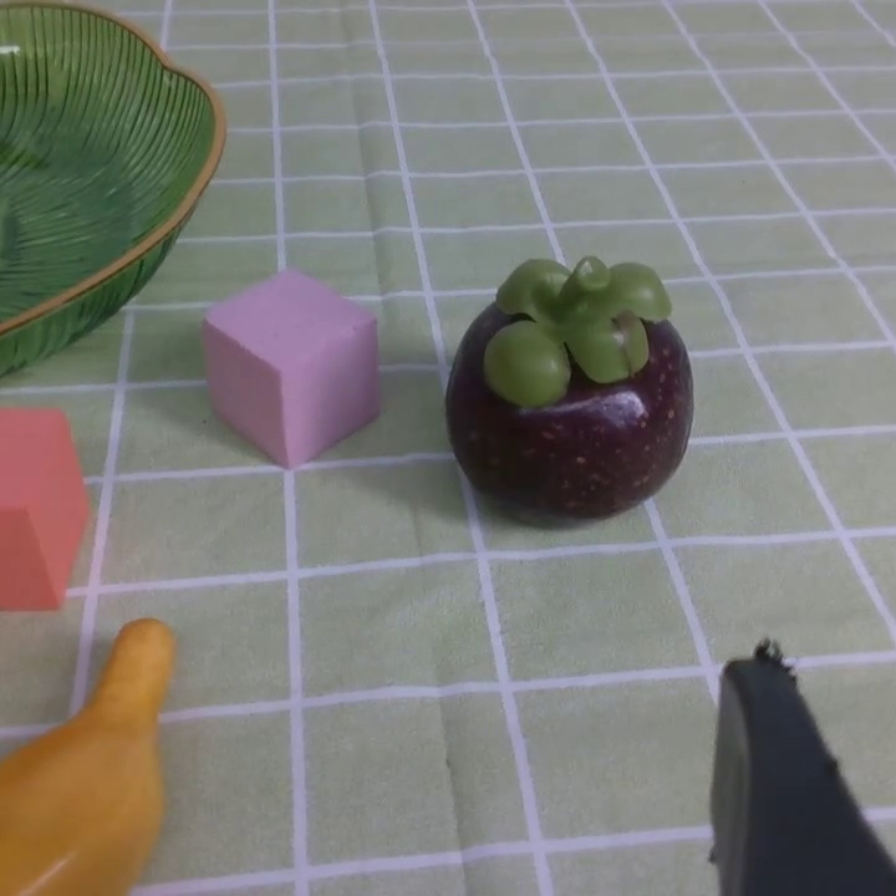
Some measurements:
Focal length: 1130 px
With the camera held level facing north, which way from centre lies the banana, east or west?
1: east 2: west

2

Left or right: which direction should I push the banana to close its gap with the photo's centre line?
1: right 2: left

1

